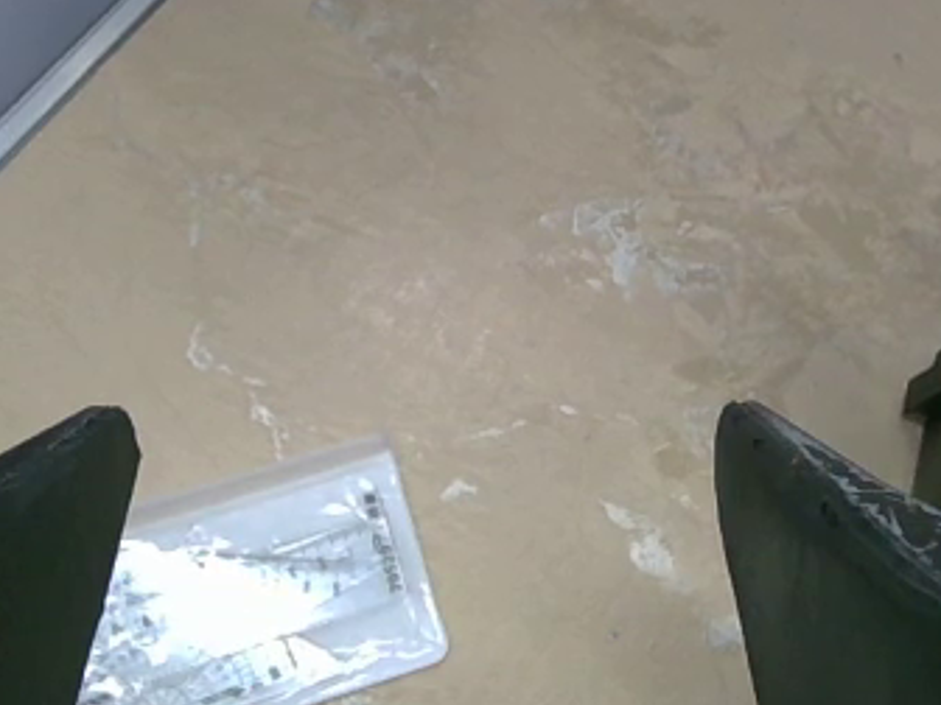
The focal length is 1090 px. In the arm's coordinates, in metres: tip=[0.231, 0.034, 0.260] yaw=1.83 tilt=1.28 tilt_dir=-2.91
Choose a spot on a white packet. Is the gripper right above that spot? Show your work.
White packet: pixel (245, 608)
Going straight down, the gripper lands at: (377, 634)
Gap right in the image ≈ -0.045 m
Gap up in the image ≈ 0.008 m
Image right, in the arm's axes = (cos(yaw), sin(yaw)) = (cos(1.83), sin(1.83)) = (-0.256, 0.967)
Image up, in the arm's axes = (-sin(yaw), cos(yaw)) = (-0.967, -0.256)
Move = gap right · image right + gap up · image up = -0.045 · (-0.256, 0.967) + 0.008 · (-0.967, -0.256) = (0.004, -0.046) m
Target = tip + move = (0.231, 0.034) + (0.004, -0.046) = (0.235, -0.012) m
Length of the move = √(0.004² + (-0.046)²) = 0.046 m
Lined up (within 0.02 m)? 0.046 ≥ 0.02, so no
